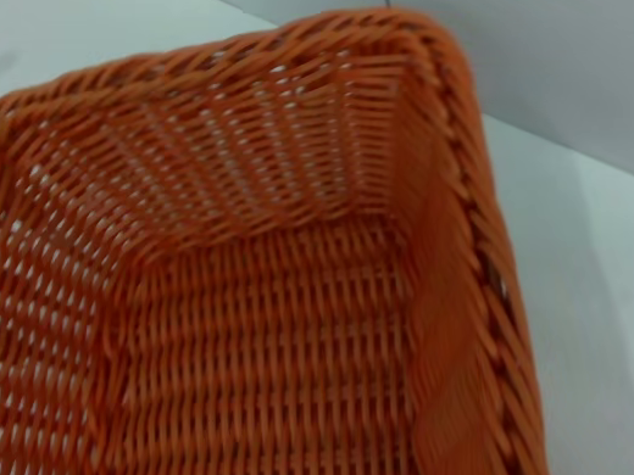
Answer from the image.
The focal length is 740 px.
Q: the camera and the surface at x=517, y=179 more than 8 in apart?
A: Yes.
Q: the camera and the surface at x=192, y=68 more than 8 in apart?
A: Yes.
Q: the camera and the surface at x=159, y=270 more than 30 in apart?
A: No.
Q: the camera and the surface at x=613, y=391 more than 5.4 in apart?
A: Yes.
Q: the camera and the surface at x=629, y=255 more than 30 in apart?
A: No.
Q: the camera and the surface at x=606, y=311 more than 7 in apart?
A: Yes.
